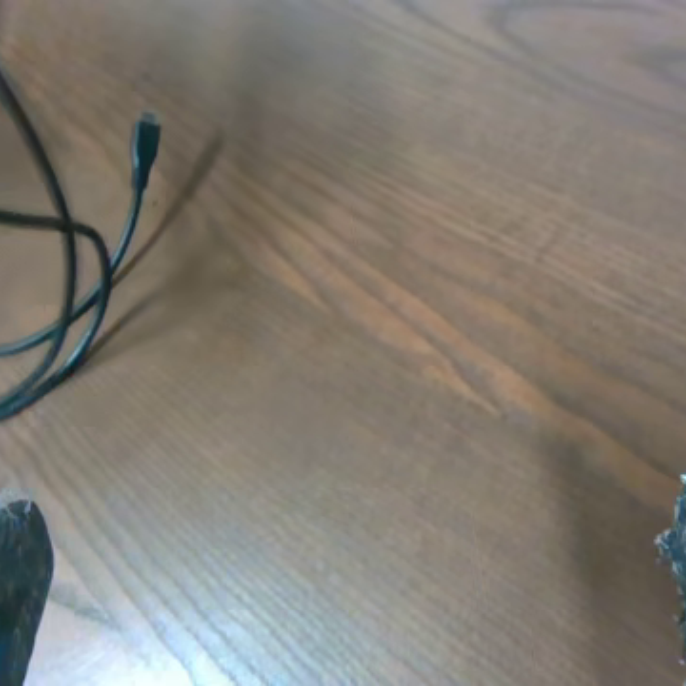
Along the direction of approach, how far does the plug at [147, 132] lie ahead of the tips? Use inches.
14.7 inches
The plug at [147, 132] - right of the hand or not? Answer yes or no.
no
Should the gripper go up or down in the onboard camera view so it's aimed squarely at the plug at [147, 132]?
up
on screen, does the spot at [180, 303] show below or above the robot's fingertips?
above
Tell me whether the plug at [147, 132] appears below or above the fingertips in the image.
above
